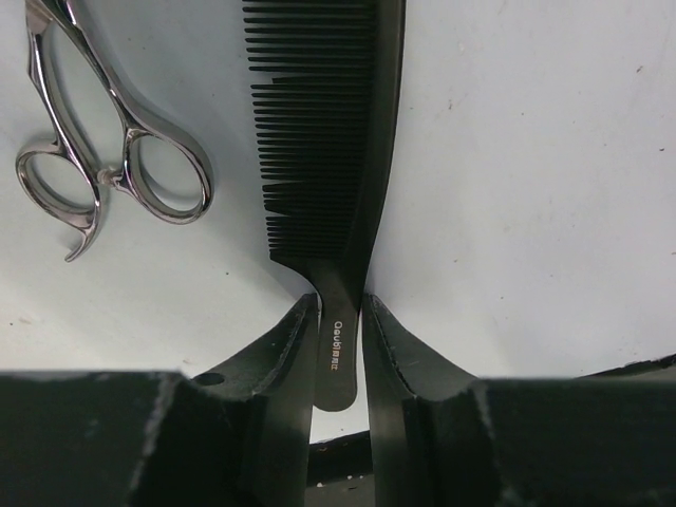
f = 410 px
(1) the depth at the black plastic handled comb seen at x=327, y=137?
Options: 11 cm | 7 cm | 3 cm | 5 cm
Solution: 11 cm
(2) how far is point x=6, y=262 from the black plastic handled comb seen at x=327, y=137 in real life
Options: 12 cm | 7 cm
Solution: 12 cm
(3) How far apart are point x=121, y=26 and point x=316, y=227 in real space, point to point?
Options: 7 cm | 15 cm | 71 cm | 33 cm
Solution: 7 cm
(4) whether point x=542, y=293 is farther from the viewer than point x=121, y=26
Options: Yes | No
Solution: Yes
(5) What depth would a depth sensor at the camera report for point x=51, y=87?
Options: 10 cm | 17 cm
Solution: 10 cm
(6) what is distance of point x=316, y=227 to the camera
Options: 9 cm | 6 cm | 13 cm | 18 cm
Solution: 13 cm
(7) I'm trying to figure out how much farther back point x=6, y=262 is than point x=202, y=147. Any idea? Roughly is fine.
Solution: 3 cm
